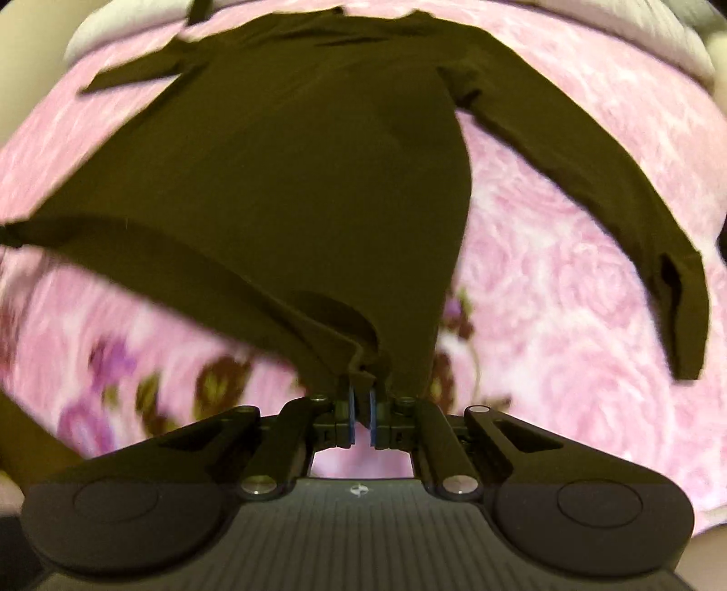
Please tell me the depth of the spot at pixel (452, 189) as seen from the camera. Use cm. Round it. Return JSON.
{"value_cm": 25}
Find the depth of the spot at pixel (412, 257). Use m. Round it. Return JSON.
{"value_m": 0.24}
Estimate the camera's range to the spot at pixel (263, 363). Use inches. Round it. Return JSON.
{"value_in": 8}
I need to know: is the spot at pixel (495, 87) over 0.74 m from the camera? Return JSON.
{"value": false}
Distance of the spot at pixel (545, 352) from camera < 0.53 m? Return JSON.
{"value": true}
